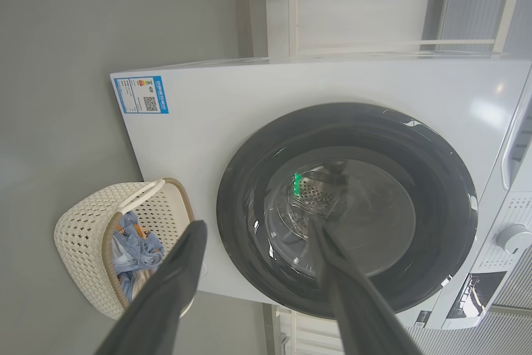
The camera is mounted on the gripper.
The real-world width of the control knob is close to 51 millimeters.
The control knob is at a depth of 433 millimeters.
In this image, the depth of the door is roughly 506 millimeters.
